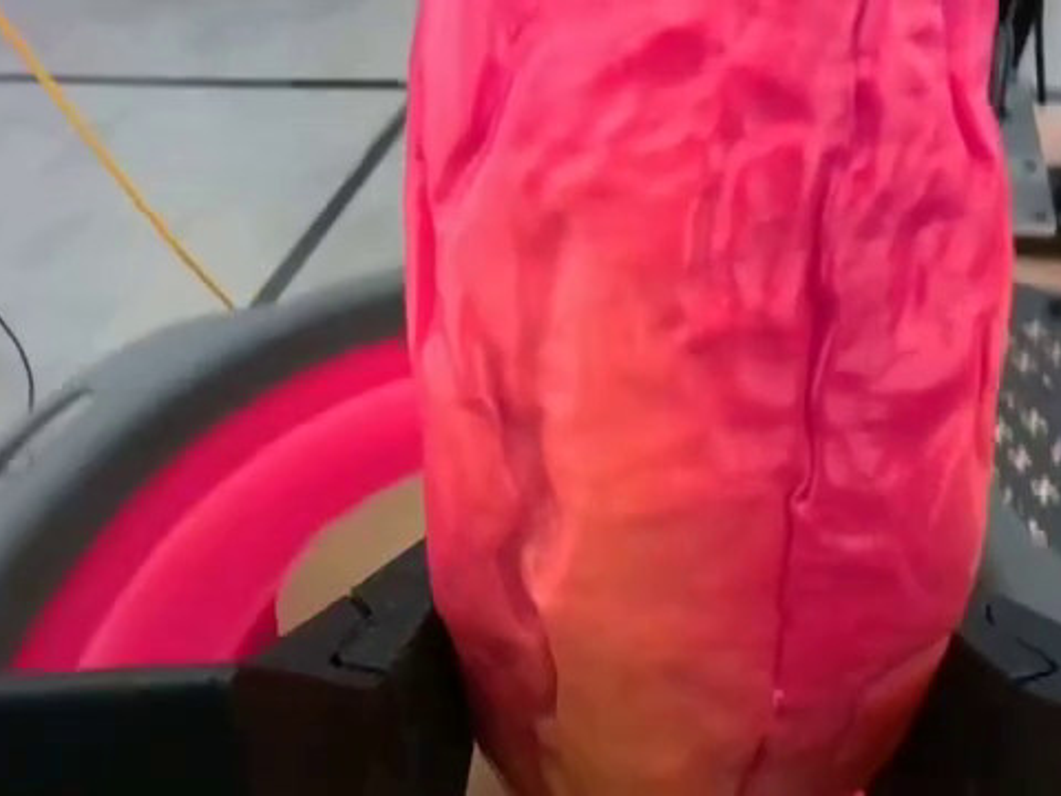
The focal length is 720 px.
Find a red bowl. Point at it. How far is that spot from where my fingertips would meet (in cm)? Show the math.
Where the fingertips would meet: pixel (646, 530), depth ≈ 11.0 cm
Red bowl: pixel (200, 531), depth ≈ 16.8 cm
Ahead = object depth − fingertip depth = 16.8 − 11.0 = 5.8 cm
Right of the fingertips ≈ -10.0 cm
Down from the fingertips ≈ 1.1 cm
Total distance = √(ahead² + right² + down²) = √(5.8² + (-10.0)² + 1.1²) = 11.6 cm
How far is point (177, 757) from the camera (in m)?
0.036
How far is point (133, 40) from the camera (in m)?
3.144
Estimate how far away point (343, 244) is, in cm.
200.4
